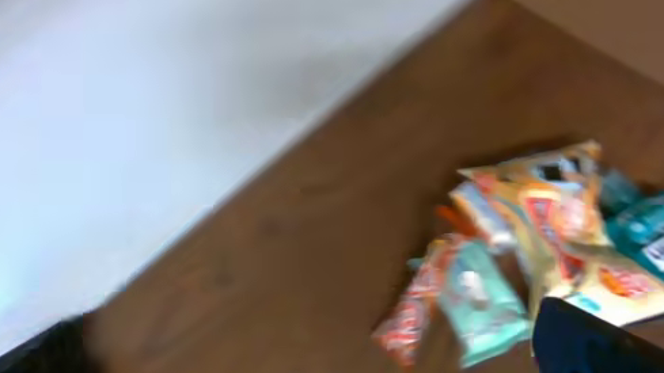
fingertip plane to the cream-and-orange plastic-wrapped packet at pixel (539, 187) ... 345 mm
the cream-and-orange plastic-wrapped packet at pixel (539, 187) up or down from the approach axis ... Down
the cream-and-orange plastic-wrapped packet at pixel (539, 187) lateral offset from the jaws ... Right by 251 mm
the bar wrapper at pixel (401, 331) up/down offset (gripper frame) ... Down by 286 mm
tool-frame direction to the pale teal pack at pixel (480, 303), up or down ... Down
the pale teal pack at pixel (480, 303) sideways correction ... Right by 190 mm
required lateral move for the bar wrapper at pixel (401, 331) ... Right
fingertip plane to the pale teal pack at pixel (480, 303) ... 297 mm
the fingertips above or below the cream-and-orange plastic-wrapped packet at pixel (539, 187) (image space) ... Below
